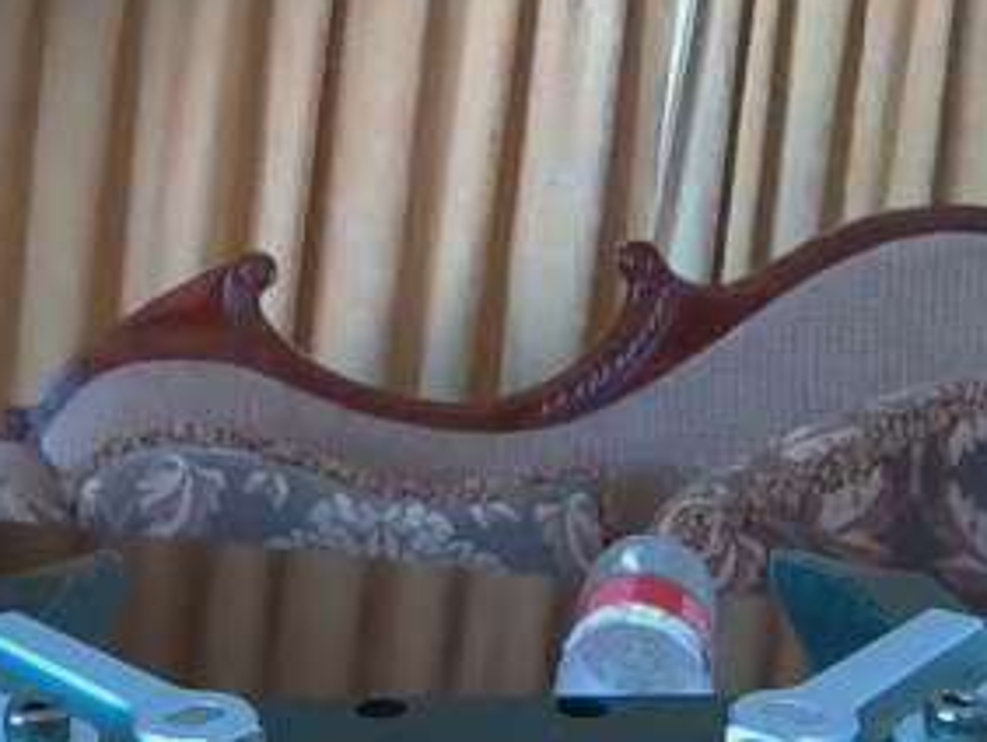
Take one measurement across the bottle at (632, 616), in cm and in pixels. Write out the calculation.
Real size: about 6.3 cm
Edges: (575, 616), (715, 616)
Size in pixels = 715 - 575 = 140 px
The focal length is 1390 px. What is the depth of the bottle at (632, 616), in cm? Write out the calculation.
Depth = focal length * real size / size in pixels = 1390 * 6.3 / 140 = 62.5 cm
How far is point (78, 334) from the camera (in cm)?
250.9
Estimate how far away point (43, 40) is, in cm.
248.2
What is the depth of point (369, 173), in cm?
250.1
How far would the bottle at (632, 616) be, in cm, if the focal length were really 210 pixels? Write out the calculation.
Depth = focal length * real size / size in pixels = 210 * 6.3 / 140 = 9.4 cm
